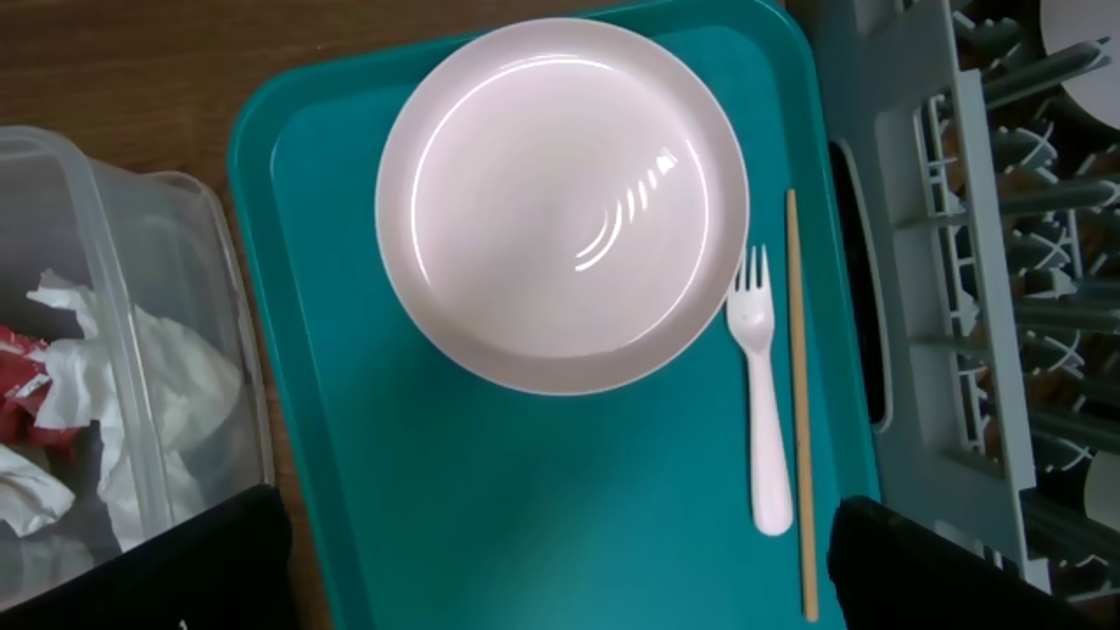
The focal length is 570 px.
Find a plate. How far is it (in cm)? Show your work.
Location: (560, 200)
Endpoints: (375, 206), (748, 206)
Span in pixels = 748 − 375 = 373 px
Actual span ≈ 18.5 cm
Distance from the camera = focal length × actual span / span in pixels = 570 × 18.5 / 373 = 28.3 cm
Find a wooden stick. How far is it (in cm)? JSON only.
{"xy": [797, 385], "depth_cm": 30.9}
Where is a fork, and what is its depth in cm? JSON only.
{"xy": [762, 403], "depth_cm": 30.3}
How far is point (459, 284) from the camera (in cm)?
29.8
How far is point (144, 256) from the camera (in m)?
0.243
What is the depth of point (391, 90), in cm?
29.5
